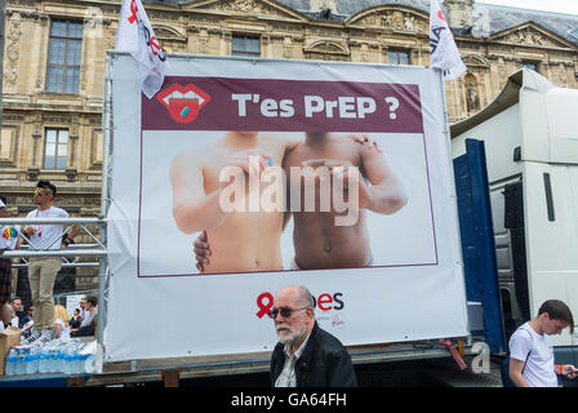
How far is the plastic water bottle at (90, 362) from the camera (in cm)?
334.0
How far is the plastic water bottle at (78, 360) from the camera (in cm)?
332.6
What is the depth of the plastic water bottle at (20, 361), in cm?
328.5
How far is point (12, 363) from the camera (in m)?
3.27
